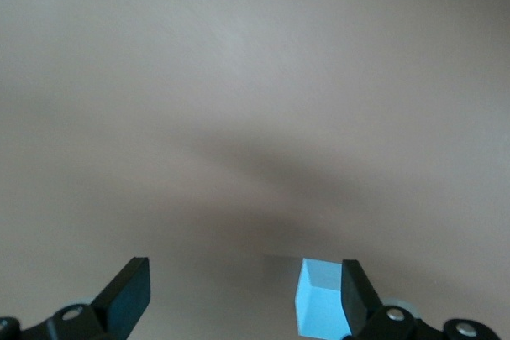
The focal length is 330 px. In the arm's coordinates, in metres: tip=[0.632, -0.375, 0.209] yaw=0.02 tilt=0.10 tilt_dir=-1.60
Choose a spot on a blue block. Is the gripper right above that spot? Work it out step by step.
Blue block: at (323, 310)
Spot straight below the gripper: (259, 160)
Offset right in the picture ≈ 0.064 m
Offset up in the picture ≈ -0.139 m
Picture right, in the arm's axes = (cos(yaw), sin(yaw)) = (cos(0.02), sin(0.02)) = (1.000, 0.020)
Picture up, in the arm's axes = (-sin(yaw), cos(yaw)) = (-0.020, 1.000)
Move = offset right × picture right + offset up × picture up = 0.064 × (1.000, 0.020) + (-0.139) × (-0.020, 1.000) = (0.067, -0.138) m
Goal = tip + move = (0.632, -0.375) + (0.067, -0.138) = (0.699, -0.513) m
Length of the move = √(0.067² + (-0.138)²) = 0.153 m
Lined up (within 0.02 m)? 0.153 ≥ 0.02, so no
